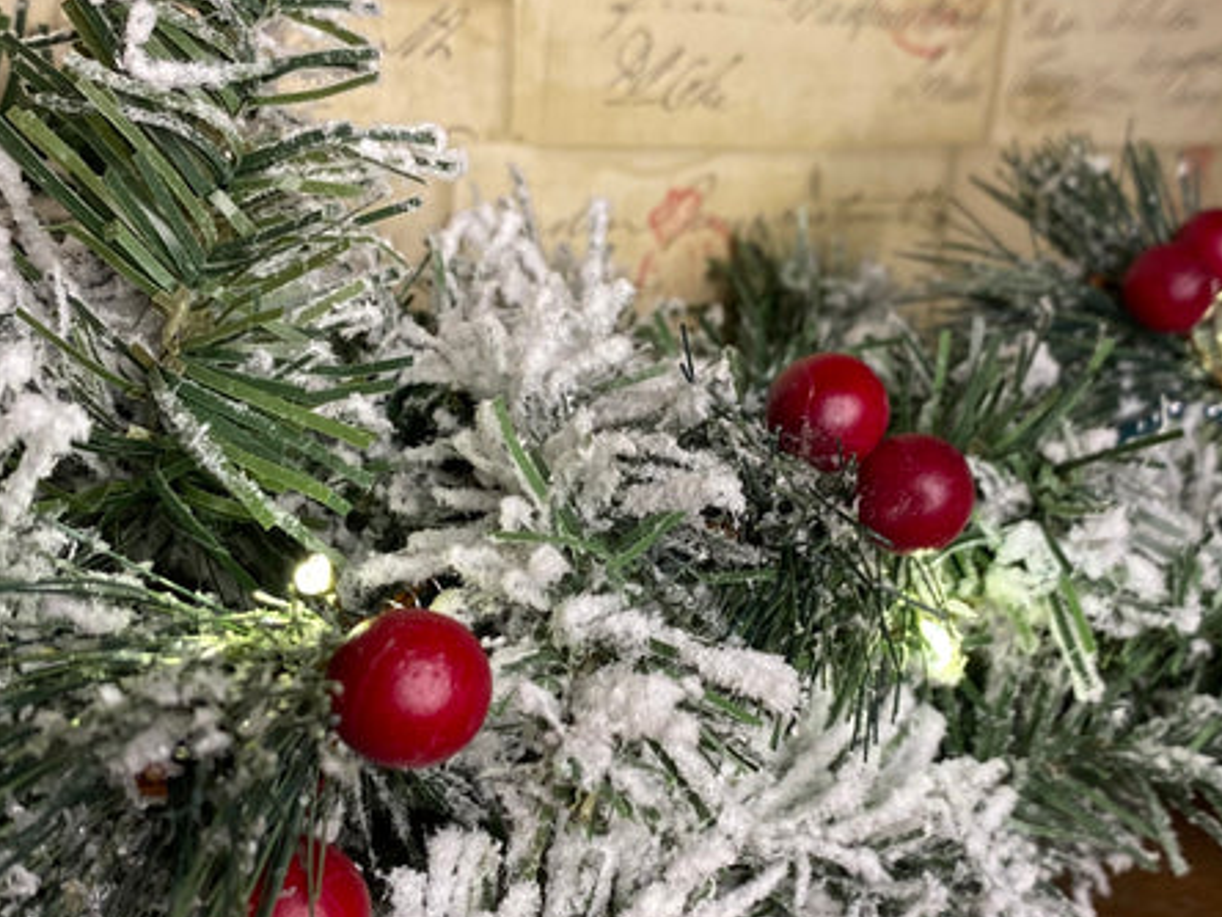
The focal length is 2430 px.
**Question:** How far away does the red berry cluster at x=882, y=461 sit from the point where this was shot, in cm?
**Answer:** Roughly 33.1 centimetres.

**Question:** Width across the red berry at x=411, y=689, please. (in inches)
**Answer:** Best guess: 0.7 inches.

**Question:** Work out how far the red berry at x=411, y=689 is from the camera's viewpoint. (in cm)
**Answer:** Close to 27.6 centimetres.

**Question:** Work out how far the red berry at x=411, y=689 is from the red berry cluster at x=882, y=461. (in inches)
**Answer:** Around 3.4 inches.

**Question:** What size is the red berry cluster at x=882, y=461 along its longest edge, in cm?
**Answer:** Somewhere around 3.3 centimetres.

